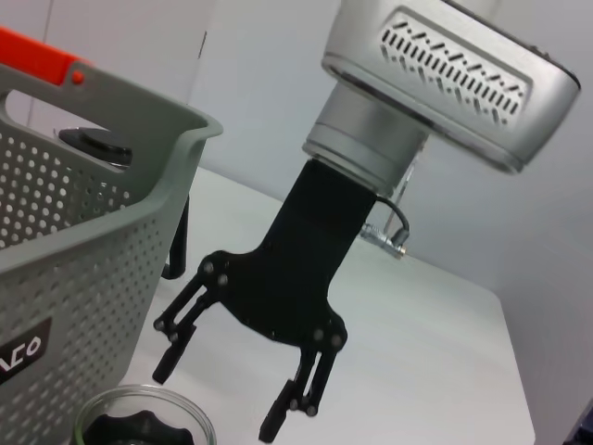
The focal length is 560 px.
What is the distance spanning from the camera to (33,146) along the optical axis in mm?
407

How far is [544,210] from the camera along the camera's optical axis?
2.713ft

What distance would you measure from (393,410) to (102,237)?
0.325 metres

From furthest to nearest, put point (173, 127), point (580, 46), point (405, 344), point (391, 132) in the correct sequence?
point (580, 46), point (405, 344), point (173, 127), point (391, 132)

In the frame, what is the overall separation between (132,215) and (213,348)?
0.228 meters

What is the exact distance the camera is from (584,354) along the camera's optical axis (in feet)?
2.864

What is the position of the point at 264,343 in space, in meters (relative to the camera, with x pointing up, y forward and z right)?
(-0.105, 0.504, -0.022)

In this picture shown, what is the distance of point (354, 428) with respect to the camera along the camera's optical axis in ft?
1.443

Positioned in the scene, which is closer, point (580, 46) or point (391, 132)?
point (391, 132)

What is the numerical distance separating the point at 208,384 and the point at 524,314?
618 mm

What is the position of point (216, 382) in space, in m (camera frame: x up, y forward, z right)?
(-0.119, 0.429, -0.055)

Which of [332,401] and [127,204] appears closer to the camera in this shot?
[127,204]

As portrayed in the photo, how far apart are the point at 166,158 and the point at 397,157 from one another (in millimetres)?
165

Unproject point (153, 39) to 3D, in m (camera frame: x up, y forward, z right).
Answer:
(0.291, 0.888, -0.212)

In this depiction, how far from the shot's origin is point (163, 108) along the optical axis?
374 millimetres

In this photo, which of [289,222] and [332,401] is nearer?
[289,222]

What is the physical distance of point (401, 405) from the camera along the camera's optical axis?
19.45 inches

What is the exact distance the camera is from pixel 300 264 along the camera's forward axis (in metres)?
0.301

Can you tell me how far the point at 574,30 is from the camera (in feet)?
2.481

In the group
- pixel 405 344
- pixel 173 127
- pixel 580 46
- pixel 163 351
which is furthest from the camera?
pixel 580 46

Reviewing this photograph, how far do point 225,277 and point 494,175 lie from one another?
24.66 inches

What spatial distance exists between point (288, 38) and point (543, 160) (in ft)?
1.338

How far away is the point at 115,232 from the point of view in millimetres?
257
